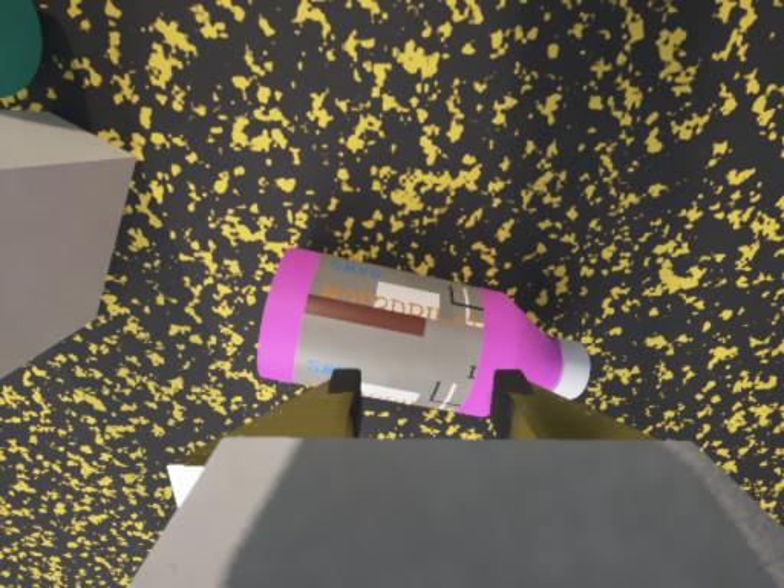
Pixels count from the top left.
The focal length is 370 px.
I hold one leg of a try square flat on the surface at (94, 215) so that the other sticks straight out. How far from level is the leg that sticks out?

approximately 0 deg

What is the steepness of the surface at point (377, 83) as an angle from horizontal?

approximately 0 deg

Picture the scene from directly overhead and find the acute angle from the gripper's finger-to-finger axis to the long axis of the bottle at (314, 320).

approximately 13 deg

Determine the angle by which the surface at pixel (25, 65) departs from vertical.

approximately 0 deg

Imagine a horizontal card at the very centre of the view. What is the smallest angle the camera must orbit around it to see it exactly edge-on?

approximately 66 deg

